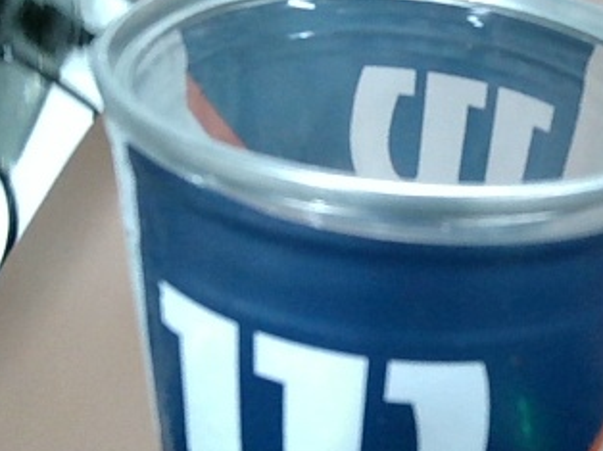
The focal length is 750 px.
The distance from the camera to the can seen at 385,361 is 7.7cm.
The z-distance from the camera to the spot at 475,89 is 13.1cm.
Out of the spot at 52,125 and the spot at 500,254, closest to the camera is the spot at 500,254.
The camera sees the spot at 235,142 at a depth of 13.1cm.
The distance from the camera to the spot at 48,271 is 46.5cm.
A string stretched from the can seen at 385,361 to the spot at 235,142 would measure 6.4cm.
Of the spot at 413,148 and the spot at 379,231, the one in front from the camera's view is the spot at 379,231.
The segment joining the spot at 500,254 and the spot at 48,271 has a length of 42.7cm.
